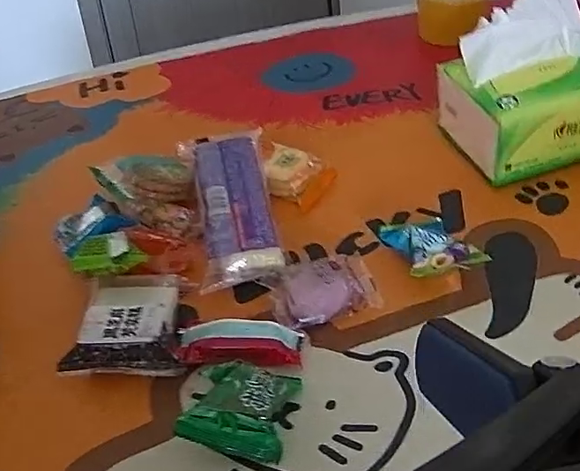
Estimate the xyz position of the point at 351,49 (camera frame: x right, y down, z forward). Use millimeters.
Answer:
(66, -191, 666)

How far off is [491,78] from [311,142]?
0.15 meters

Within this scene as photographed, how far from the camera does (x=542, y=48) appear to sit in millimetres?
452

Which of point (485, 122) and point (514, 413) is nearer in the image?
point (514, 413)

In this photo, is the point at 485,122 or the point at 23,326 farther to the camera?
the point at 485,122

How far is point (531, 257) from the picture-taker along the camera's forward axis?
1.313ft

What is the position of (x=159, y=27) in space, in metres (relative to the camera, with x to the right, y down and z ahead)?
(-0.412, -0.666, 2.022)

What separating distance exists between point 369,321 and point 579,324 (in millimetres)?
123

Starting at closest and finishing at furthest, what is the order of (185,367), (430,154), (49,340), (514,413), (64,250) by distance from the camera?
(514,413), (185,367), (49,340), (64,250), (430,154)

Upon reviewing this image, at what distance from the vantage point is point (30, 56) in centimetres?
193.8

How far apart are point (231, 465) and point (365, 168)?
261mm

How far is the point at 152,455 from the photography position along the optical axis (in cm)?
31.2

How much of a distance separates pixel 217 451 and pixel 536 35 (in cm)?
35.8

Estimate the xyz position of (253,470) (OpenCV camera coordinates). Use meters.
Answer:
(-0.015, 0.113, 0.303)

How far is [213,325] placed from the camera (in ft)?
1.17

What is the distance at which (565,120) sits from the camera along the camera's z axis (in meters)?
0.44

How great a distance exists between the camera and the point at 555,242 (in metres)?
0.41

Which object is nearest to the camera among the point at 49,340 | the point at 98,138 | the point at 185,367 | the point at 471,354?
the point at 471,354

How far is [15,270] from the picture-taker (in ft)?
1.41

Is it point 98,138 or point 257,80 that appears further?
point 257,80

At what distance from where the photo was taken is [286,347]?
34.8 centimetres

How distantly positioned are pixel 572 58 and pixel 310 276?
270 mm

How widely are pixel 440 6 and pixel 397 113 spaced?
16.6 cm
